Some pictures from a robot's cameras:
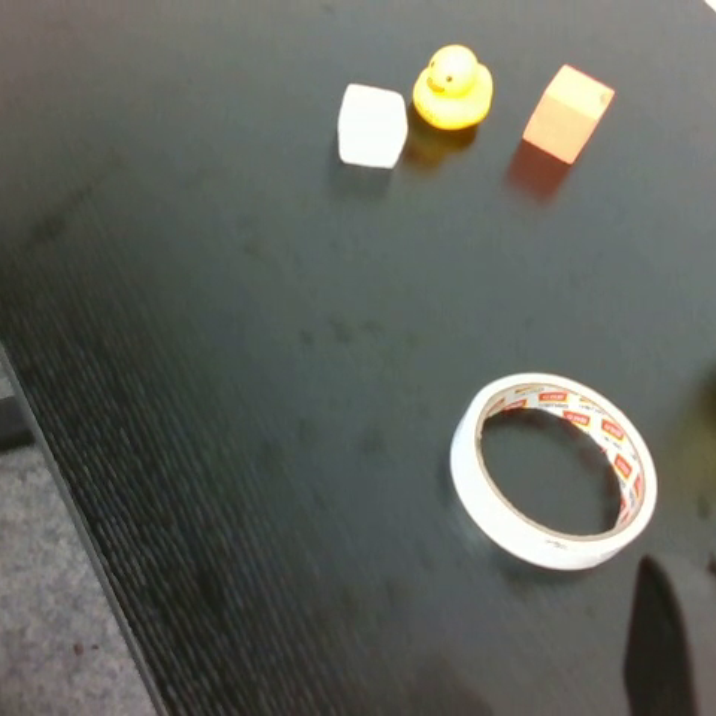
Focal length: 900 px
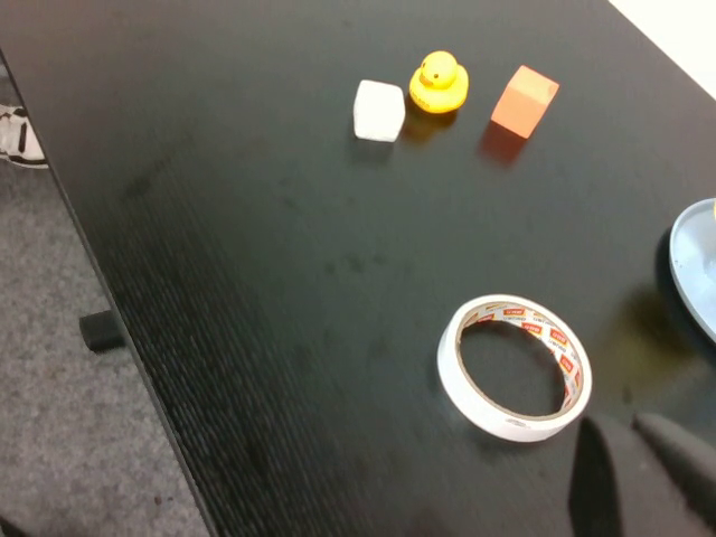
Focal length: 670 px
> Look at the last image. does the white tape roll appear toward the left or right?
right
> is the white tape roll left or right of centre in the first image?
right
